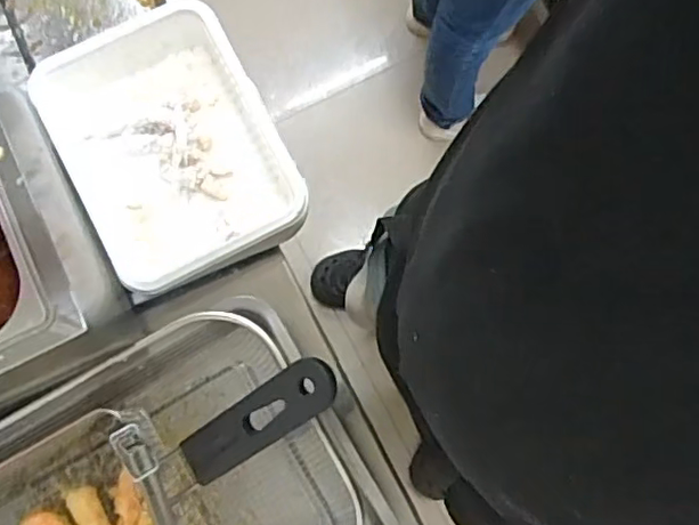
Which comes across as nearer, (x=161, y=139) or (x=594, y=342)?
(x=594, y=342)

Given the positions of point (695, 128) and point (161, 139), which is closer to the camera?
point (695, 128)

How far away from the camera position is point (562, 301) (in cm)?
33.2

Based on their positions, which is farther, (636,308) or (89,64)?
(89,64)

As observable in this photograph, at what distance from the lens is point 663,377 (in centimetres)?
30.7

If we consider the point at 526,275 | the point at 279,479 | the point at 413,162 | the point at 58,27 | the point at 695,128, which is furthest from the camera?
the point at 413,162

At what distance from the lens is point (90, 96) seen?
675 mm

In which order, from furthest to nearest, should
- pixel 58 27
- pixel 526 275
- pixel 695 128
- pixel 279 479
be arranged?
pixel 58 27, pixel 279 479, pixel 526 275, pixel 695 128

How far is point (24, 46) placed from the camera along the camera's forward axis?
0.734m

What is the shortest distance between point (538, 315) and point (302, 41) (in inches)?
55.64

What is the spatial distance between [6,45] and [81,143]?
17.3cm

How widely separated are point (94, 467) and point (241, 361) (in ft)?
0.551

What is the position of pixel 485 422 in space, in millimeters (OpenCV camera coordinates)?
(68, 80, 331)

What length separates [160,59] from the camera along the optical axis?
0.701m

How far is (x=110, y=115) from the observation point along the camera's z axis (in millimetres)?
675

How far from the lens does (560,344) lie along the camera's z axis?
328 millimetres

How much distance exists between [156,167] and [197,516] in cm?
34.6

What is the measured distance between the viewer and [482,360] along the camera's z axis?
338 millimetres

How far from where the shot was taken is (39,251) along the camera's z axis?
0.505 meters

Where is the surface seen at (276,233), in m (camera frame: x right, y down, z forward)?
(-0.070, -0.028, 0.642)

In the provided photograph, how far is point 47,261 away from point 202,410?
227 mm

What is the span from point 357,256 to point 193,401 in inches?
30.26

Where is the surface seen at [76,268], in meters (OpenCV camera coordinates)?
(-0.260, 0.006, 0.638)
